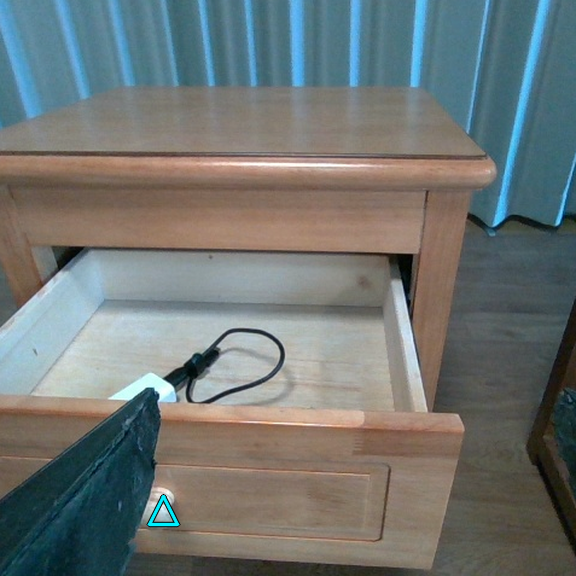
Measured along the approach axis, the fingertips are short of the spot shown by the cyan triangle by 11 cm.
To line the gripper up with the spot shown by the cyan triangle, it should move 10 cm left and 19 cm down.
